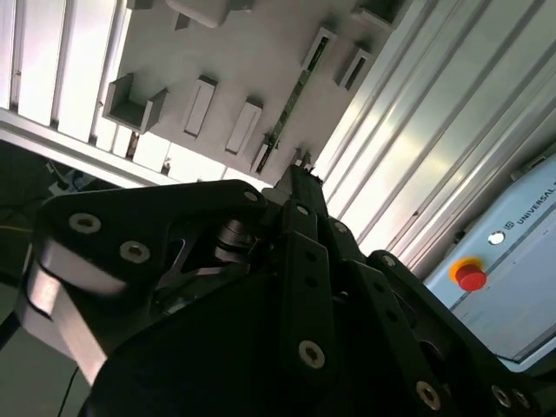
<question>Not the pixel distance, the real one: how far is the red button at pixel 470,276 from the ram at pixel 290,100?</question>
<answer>around 266 mm</answer>
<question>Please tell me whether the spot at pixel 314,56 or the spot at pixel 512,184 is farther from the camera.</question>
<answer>the spot at pixel 512,184</answer>
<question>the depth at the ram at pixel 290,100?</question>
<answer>around 325 mm</answer>
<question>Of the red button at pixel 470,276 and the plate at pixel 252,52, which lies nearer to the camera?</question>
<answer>the plate</answer>
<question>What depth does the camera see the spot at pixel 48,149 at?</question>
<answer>around 364 mm</answer>
